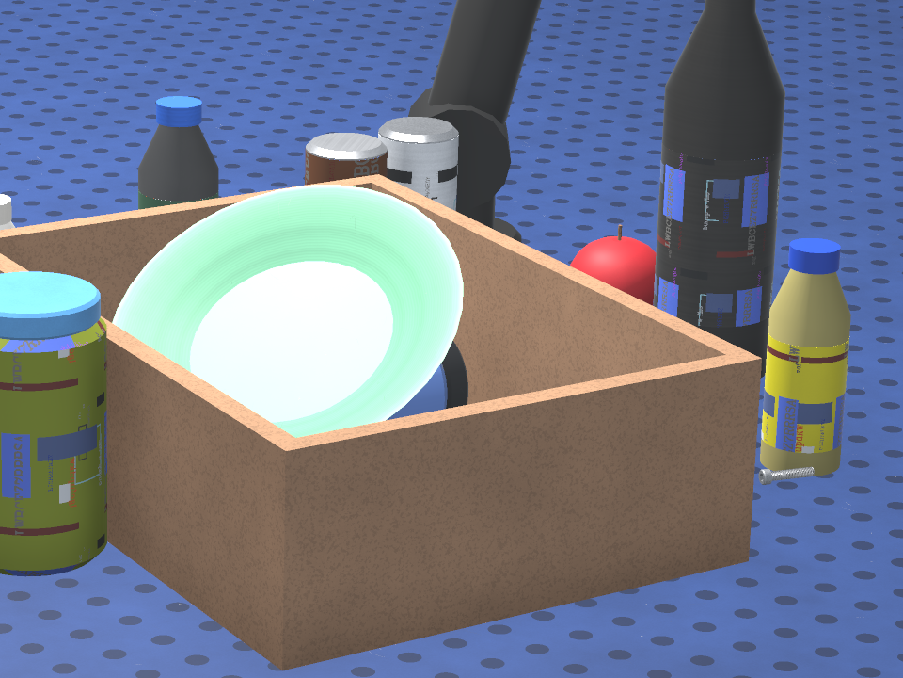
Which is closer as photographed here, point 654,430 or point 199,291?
point 654,430

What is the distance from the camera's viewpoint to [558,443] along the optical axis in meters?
1.747

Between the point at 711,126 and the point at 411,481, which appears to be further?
the point at 711,126

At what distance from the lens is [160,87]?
9.122 ft

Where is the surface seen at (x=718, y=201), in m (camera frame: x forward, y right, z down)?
(2.079, 0.167, -0.086)

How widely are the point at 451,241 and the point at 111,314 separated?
21.3cm

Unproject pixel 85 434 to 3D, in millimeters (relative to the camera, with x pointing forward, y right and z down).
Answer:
(1779, -197, 51)

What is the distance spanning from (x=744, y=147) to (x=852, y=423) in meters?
0.185

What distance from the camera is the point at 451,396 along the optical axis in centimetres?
197.5

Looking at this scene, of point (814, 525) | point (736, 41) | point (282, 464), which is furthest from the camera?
point (736, 41)

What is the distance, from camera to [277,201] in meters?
1.989

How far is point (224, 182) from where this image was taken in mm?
2520

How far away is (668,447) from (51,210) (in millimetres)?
782

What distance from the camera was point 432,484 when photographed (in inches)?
67.30

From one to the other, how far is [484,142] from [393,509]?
0.589m

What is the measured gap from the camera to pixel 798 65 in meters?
2.919

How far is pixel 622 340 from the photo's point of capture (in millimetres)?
1895
